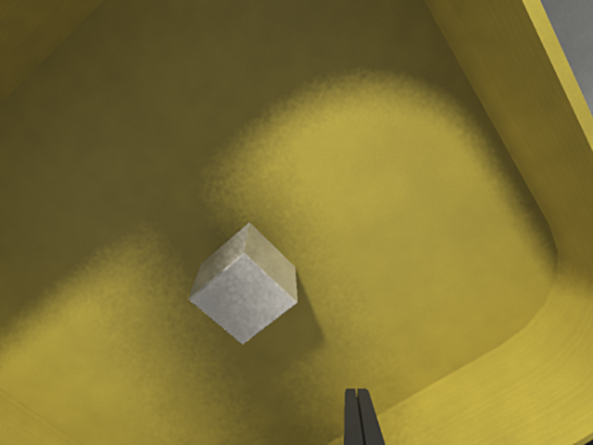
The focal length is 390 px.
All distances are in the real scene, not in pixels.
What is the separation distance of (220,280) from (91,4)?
0.124 metres

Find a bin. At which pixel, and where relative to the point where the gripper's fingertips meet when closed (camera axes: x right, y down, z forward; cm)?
(338, 169), offset (0.5, -7.3, 8.6)

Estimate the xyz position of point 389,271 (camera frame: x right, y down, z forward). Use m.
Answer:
(0.051, 0.027, 0.218)

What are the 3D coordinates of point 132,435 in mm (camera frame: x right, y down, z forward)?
(-108, 139, 258)

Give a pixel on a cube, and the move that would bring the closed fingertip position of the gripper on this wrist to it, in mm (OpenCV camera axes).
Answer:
(245, 285), offset (-39, -19, 69)

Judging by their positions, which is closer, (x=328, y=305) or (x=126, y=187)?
(x=126, y=187)

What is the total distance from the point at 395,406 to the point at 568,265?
0.439ft

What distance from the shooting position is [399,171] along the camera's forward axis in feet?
0.643

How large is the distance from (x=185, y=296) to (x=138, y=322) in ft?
0.108

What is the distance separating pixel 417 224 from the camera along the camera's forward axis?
0.208 meters

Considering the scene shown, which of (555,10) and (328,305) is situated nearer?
(555,10)

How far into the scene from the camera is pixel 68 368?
23.5 centimetres

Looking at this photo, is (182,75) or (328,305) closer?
(182,75)

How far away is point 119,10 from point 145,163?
0.065 metres

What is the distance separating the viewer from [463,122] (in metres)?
0.188

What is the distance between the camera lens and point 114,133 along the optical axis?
0.603 feet

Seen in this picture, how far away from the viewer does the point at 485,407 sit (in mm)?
218

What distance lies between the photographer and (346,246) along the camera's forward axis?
21.1 centimetres

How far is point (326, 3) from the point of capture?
166 millimetres
